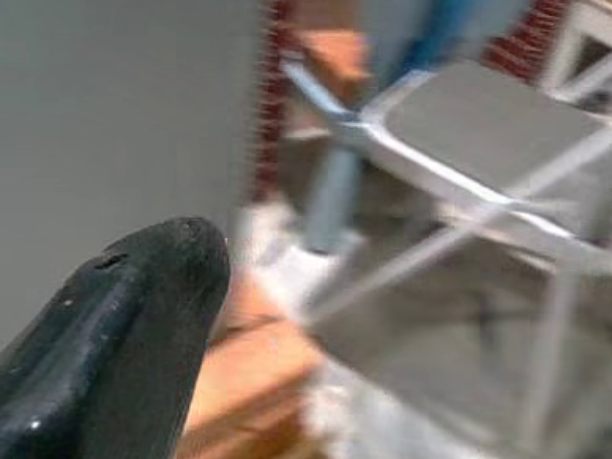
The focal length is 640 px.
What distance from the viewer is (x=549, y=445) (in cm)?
98.1

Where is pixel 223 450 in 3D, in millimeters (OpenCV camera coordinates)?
(-99, 268, 804)

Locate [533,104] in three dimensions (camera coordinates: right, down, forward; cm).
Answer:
(36.5, -20.0, 98.6)

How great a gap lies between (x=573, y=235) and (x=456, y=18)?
40.4 centimetres

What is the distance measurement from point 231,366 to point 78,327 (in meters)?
0.757

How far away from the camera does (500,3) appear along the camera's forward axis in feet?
3.412

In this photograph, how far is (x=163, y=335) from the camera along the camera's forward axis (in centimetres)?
8.2

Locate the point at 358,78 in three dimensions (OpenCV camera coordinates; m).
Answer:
(0.089, -0.255, 1.062)

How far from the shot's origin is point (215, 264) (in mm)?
102

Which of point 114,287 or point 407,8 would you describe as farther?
point 407,8

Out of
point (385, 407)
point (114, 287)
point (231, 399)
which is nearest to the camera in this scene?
point (114, 287)

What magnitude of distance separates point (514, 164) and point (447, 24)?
0.268 metres

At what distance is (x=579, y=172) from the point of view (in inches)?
27.80

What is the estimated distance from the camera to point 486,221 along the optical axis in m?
0.795

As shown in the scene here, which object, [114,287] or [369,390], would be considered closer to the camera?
[114,287]

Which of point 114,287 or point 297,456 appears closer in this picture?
point 114,287

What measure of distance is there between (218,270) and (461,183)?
0.740 meters

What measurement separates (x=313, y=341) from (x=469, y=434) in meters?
0.289

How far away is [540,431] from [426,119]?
499mm

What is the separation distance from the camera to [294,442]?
0.890 meters

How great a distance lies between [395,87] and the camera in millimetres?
1064

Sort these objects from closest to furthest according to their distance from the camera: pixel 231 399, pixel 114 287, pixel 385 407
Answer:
pixel 114 287 → pixel 231 399 → pixel 385 407

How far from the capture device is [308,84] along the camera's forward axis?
116.7 centimetres
